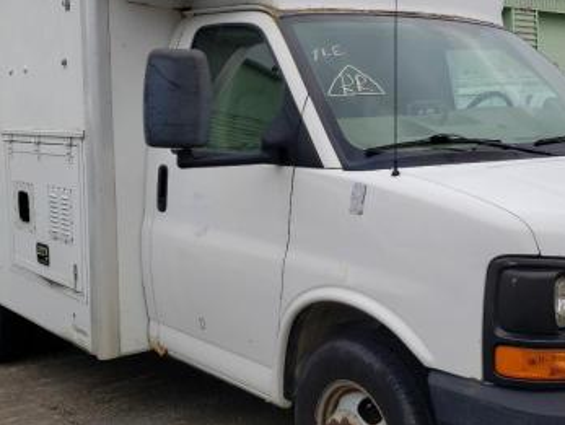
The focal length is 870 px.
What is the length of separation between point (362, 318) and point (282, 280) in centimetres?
38

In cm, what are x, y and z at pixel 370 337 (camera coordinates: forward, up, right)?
(321, -46, 33)

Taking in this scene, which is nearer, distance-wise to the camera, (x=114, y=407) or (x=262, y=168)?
(x=262, y=168)

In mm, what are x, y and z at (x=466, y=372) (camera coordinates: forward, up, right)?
(2800, -518, 597)

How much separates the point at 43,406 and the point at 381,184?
9.84ft

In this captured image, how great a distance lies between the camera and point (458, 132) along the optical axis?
351 cm

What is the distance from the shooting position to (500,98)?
3.86 metres

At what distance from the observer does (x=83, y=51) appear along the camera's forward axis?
4.28 m

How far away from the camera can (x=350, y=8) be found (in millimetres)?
3971

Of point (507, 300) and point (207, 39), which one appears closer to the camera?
point (507, 300)

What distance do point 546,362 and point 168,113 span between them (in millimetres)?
1651

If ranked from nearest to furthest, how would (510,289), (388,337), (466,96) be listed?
1. (510,289)
2. (388,337)
3. (466,96)

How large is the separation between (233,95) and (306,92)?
0.54 m

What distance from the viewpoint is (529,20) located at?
1789 cm

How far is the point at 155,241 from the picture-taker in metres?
4.33

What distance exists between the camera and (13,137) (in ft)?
17.1

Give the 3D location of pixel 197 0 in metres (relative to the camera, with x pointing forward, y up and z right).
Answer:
(4.17, 1.01, -0.40)

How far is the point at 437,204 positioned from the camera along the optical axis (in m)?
2.89

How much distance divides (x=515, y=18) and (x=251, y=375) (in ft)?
50.4

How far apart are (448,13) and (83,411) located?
9.82 feet

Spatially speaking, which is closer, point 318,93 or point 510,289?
point 510,289

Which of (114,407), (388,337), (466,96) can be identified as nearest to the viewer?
(388,337)

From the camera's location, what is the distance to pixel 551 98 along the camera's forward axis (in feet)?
13.2
